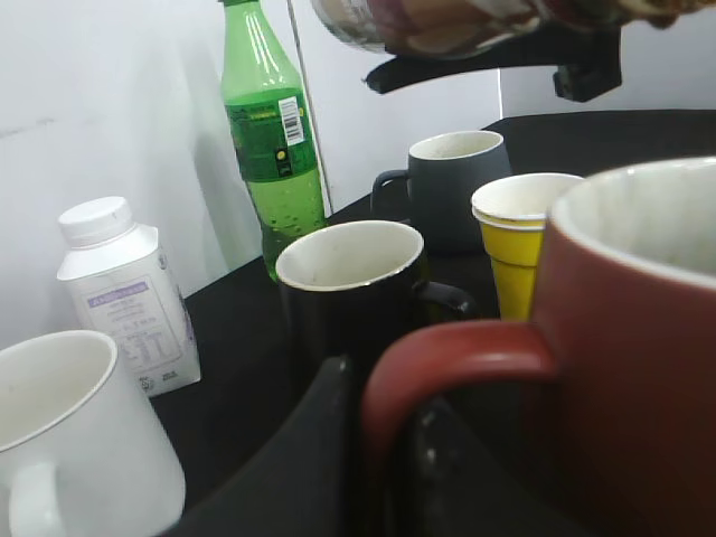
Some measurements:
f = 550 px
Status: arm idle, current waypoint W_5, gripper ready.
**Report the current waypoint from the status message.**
The current waypoint is W_5.

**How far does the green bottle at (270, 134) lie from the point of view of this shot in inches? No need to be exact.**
about 16 inches

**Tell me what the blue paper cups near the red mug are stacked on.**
The paper cups near the red mug are yellow rather than blue, and they stand on a black surface.

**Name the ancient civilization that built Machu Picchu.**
Machu Picchu was built by the Inca civilization.

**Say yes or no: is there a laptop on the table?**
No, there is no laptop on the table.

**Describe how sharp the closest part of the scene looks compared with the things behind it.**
The closest part, at the bottom of the photo, looks blurry, while the things behind it are clearer.

